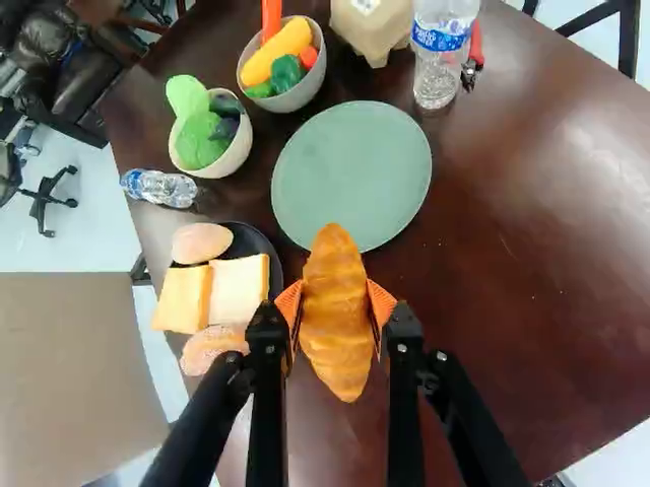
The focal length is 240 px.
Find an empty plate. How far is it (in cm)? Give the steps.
Pixel: (352, 172)
Endpoints: (273, 171), (430, 180)
Size in the image = sqrt((430 - 273)**2 + (180 - 171)**2) = 157 px
True size ~ 25.5 cm
Distance from the camera = focal length * true size / size in the image = 240 * 25.5 / 157 = 39.0 cm
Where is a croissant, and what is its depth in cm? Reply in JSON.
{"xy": [337, 340], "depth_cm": 17.1}
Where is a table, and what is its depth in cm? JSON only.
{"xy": [508, 285], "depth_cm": 29.1}
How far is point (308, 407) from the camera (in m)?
0.338
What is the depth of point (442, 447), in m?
0.279
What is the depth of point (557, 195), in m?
0.291
